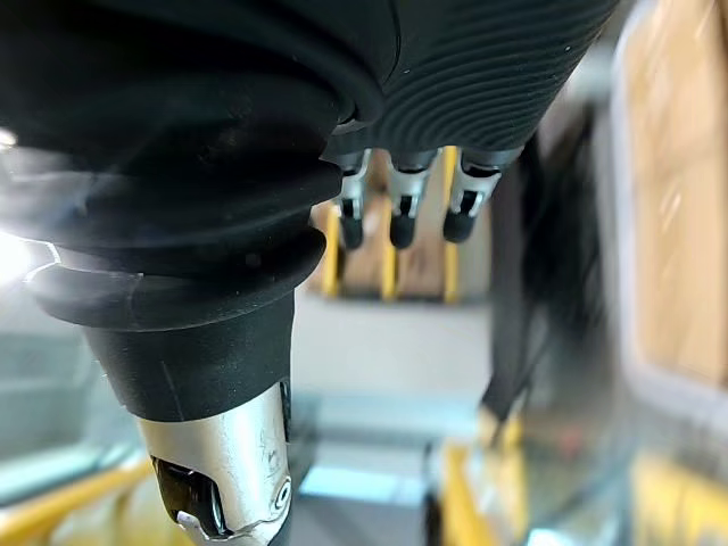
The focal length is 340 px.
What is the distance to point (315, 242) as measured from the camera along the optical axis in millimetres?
75

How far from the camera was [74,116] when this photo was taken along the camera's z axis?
1.57 inches

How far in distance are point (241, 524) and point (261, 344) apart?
51mm

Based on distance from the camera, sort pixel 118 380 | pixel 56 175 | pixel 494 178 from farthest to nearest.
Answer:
pixel 494 178 → pixel 118 380 → pixel 56 175

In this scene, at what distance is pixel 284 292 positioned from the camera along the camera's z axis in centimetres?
6.8

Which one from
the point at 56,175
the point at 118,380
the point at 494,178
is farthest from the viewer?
the point at 494,178

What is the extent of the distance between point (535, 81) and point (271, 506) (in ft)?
0.388

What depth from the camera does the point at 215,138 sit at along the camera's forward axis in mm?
48

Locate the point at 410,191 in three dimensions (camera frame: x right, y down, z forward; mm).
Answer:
(25, -43, 157)

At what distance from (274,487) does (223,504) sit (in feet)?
0.043

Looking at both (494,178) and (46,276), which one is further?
(494,178)

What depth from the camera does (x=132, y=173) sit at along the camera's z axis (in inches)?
1.89

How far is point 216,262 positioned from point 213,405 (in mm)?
34

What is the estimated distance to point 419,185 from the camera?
0.513 feet

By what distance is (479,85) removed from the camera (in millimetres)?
68

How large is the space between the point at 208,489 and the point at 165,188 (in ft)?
0.234

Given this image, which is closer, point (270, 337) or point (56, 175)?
point (56, 175)

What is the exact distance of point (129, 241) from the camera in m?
0.051

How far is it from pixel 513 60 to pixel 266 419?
92 mm

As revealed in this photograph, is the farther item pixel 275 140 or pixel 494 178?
pixel 494 178

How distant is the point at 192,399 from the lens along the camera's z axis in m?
0.073

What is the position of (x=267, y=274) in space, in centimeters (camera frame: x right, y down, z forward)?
(-1.6, -0.2, 6.4)

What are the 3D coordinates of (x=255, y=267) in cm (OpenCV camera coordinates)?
(-1.8, -0.3, 6.4)
